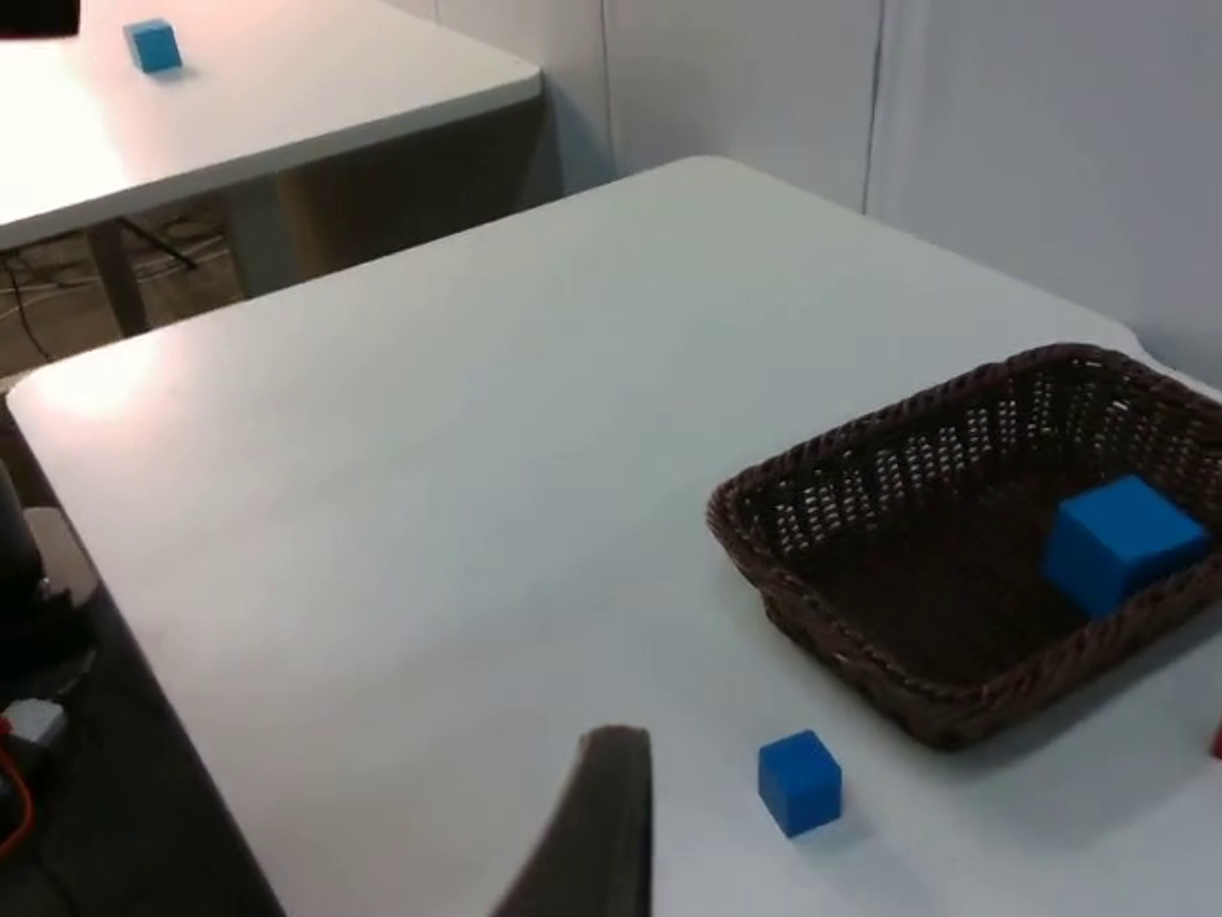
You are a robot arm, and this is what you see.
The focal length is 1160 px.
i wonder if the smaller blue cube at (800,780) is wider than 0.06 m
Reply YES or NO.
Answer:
NO
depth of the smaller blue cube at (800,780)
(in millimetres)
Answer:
Approximately 510 mm
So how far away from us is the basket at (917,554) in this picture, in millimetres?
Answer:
Approximately 653 mm
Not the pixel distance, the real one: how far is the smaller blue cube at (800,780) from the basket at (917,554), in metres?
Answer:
Approximately 0.191 m
